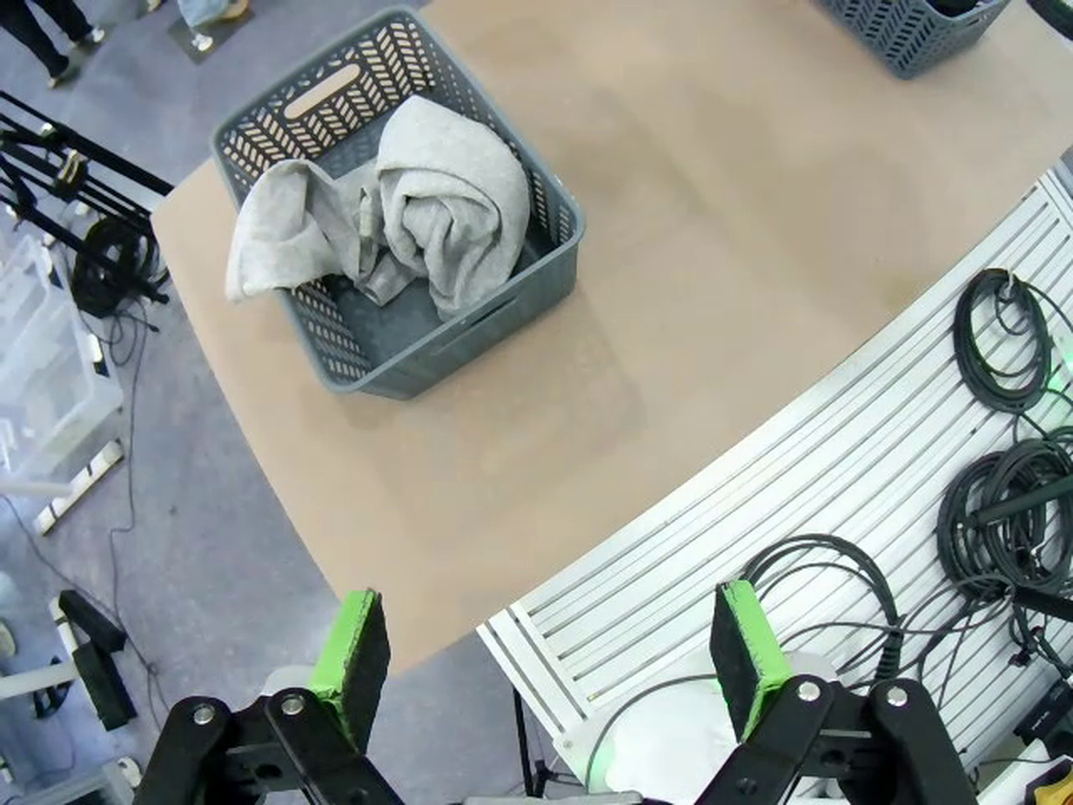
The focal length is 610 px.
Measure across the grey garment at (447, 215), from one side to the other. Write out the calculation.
Actual span ≈ 12.3 cm
Edge pixels: (381, 185), (520, 248)
Span in pixels = sqrt((520 - 381)^2 + (248 - 185)^2) = 153 px
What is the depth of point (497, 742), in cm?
132.2
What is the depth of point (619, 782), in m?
0.579
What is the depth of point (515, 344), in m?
0.536
